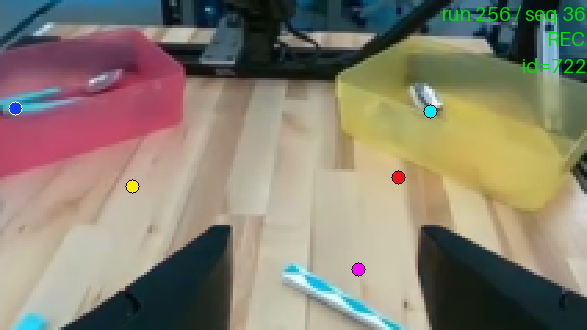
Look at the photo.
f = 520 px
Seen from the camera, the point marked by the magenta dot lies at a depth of 0.44 m.
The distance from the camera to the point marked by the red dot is 0.54 m.
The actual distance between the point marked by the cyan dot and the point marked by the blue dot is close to 0.51 m.
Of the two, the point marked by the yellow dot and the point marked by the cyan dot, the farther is the point marked by the cyan dot.
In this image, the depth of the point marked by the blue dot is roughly 0.63 m.
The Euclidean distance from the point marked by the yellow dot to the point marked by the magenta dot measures 0.24 m.
